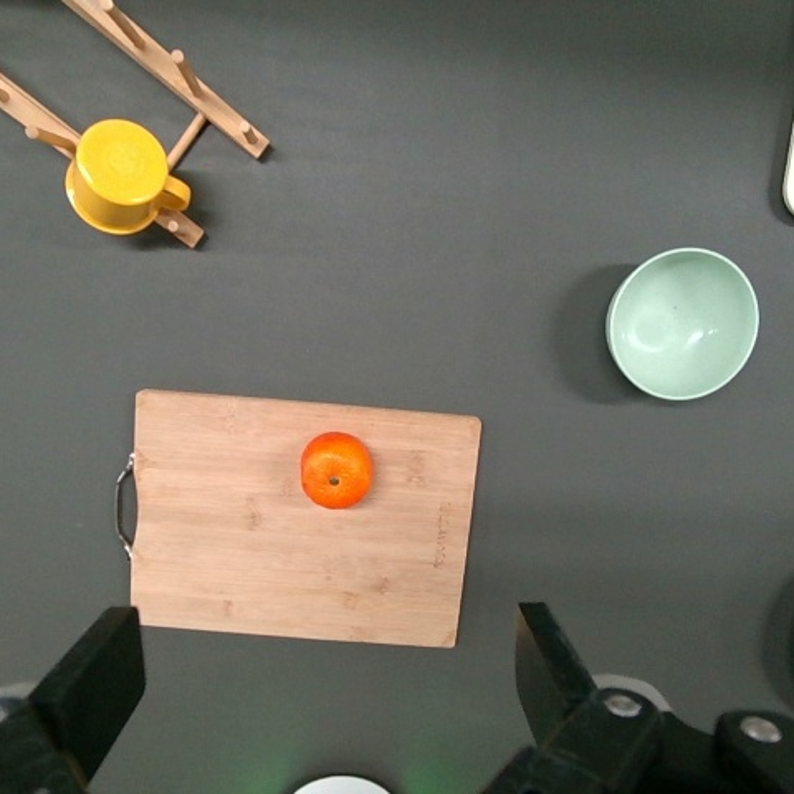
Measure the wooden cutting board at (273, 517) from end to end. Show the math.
Actual size: about 32.9 cm
Edges: (137, 506), (469, 533)
Size in the image = sqrt((469 - 137)^2 + (533 - 506)^2) = 333 px
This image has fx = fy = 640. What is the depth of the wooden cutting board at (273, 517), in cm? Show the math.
Depth = focal length * actual size / size in the image = 640 * 32.9 / 333 = 63.2 cm
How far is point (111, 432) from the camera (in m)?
0.63
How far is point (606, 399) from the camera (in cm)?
63.1
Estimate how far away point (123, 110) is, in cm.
58.1
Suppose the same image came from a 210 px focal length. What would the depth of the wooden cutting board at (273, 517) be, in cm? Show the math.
Depth = focal length * actual size / size in the image = 210 * 32.9 / 333 = 20.7 cm
